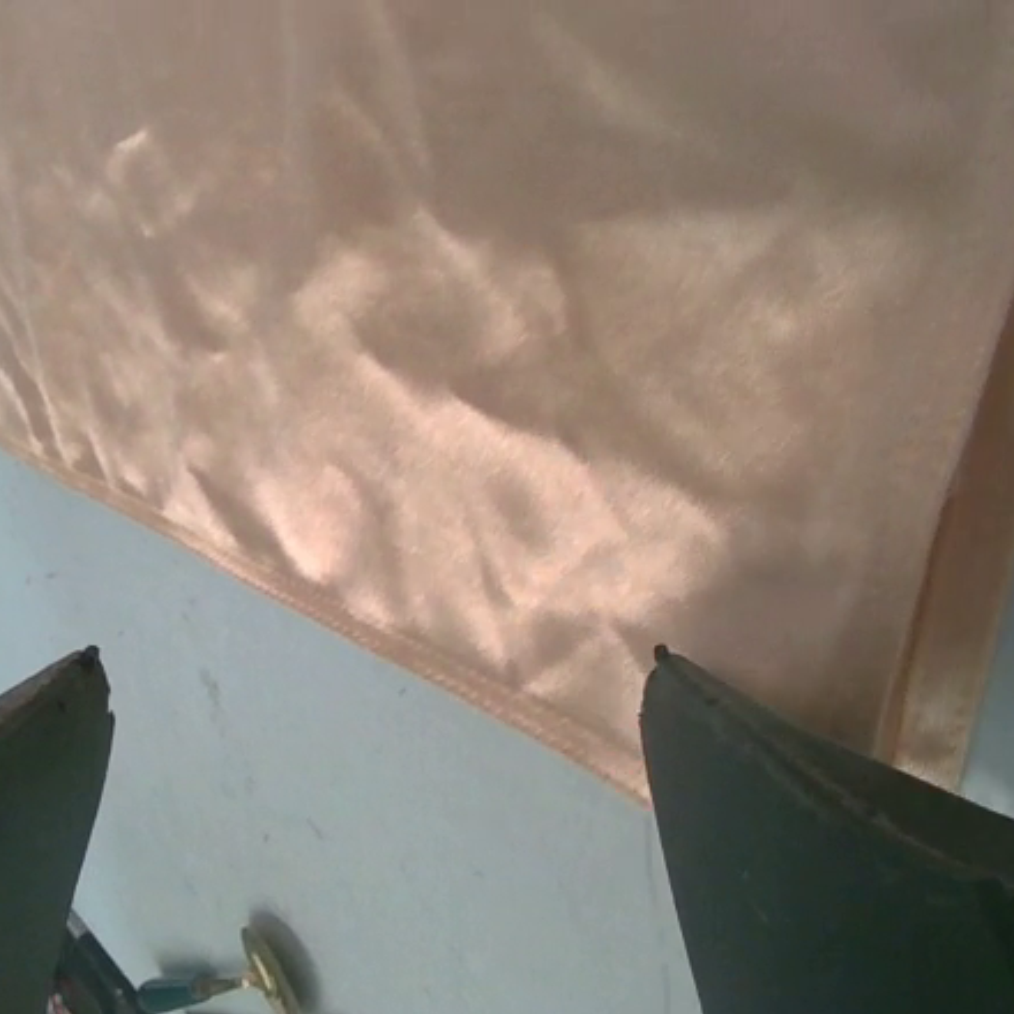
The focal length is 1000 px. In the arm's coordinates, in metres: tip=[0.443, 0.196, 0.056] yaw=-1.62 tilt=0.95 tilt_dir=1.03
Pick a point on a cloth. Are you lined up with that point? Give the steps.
Cloth: at (521, 309)
Spot straight below the gripper: (561, 577)
Error right in the image ≈ -0.012 m
Error up in the image ≈ 0.044 m
Image right, in the arm's axes = (cos(yaw), sin(yaw)) = (cos(-1.62), sin(-1.62)) = (-0.049, -0.999)
Image up, in the arm's axes = (-sin(yaw), cos(yaw)) = (0.999, -0.049)
Move = error right × image right + error up × image up = -0.012 × (-0.049, -0.999) + 0.044 × (0.999, -0.049) = (0.045, 0.010) m
New position = tip + move = (0.443, 0.196) + (0.045, 0.010) = (0.488, 0.206) m
Length of the move = √(0.045² + 0.010²) = 0.046 m
Lined up (within 0.02 m)? 0.046 ≥ 0.02, so no
